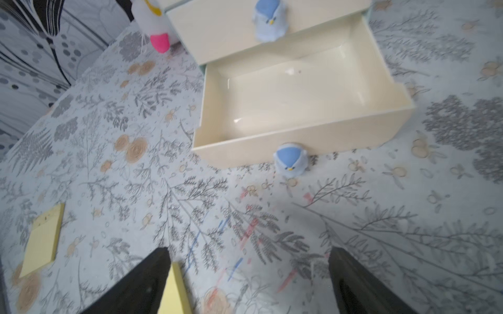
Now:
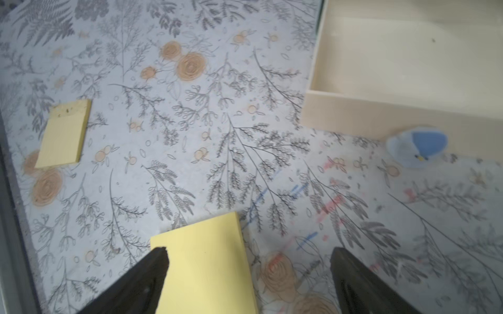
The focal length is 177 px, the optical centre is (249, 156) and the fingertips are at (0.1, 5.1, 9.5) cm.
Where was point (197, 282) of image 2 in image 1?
out of view
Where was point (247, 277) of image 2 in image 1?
out of view
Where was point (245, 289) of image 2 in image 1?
out of view
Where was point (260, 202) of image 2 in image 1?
[195, 246]
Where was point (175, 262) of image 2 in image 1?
out of view
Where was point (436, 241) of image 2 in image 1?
[336, 232]
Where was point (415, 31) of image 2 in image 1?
[286, 70]
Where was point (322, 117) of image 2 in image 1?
[222, 160]
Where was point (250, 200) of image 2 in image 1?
[187, 247]
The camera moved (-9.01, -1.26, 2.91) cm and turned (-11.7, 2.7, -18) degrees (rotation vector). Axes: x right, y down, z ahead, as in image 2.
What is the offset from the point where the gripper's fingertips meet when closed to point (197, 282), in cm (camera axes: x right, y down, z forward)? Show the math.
Same point in image 1: out of view, so can't triangulate
Depth by eye ≈ 13.6 cm
Right of the camera ≈ -4.0 cm
Down from the camera ≈ 9.0 cm
Offset = (right, down, depth) − fingertips = (-4.0, 9.0, 13.6) − (0.1, 5.1, 9.5) = (-4.1, 3.9, 4.1) cm
If I closed now, would that point be between the fingertips? no
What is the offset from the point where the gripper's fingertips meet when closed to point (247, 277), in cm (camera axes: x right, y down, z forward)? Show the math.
Same point in image 1: out of view, so can't triangulate
Depth by eye ≈ 13.4 cm
Right of the camera ≈ -0.1 cm
Down from the camera ≈ 8.5 cm
Offset = (right, down, depth) − fingertips = (-0.1, 8.5, 13.4) − (0.1, 5.1, 9.5) = (-0.2, 3.4, 3.9) cm
If I closed now, would that point be between the fingertips? no
